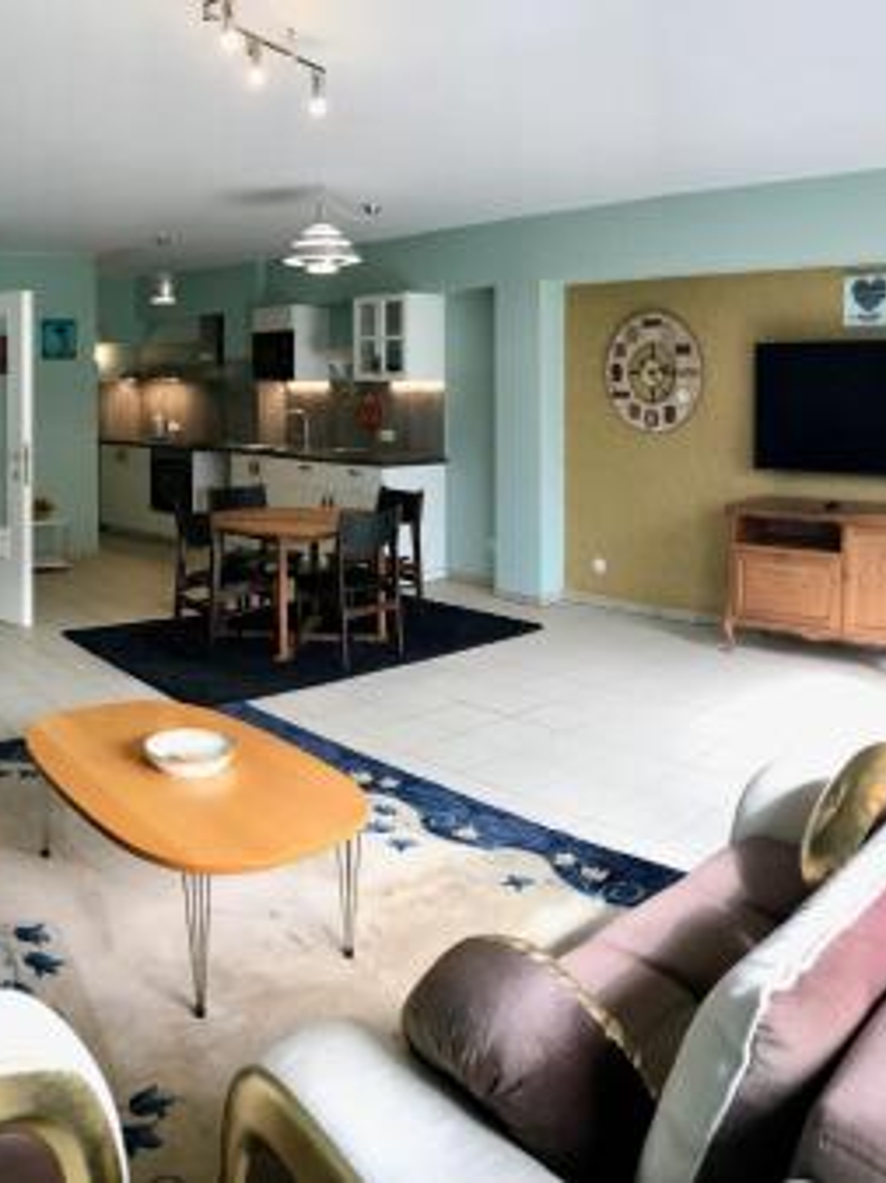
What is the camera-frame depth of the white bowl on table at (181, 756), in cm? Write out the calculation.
Edges: (142, 752), (232, 752)
Real size across the view ≈ 25.3 cm
Size in the image = 232 − 142 = 90 px
Focal length ≈ 1180 px
Depth = focal length × real size ÷ size in the image = 1180 × 25.3 ÷ 90 = 331.7 cm
